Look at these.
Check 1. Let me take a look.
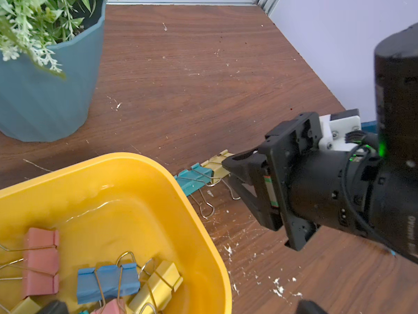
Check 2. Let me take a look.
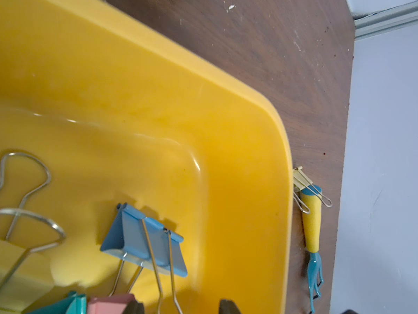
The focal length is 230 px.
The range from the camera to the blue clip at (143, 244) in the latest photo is 11.9 centimeters.
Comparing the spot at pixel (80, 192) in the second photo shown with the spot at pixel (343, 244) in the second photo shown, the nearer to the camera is the spot at pixel (80, 192) in the second photo shown.
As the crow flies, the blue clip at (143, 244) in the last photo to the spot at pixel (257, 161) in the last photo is 7.9 centimeters.
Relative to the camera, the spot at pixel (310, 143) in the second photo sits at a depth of 37.5 centimeters.
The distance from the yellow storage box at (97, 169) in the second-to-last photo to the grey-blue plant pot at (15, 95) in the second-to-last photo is 7.8 centimeters.
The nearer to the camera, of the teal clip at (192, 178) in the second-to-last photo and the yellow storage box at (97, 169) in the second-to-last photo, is the yellow storage box.
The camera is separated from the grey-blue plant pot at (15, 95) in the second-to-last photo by 16.2 centimeters.
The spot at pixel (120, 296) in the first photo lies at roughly 18.8 centimeters from the camera.
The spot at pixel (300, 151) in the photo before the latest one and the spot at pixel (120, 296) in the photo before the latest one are 18.7 centimeters apart.
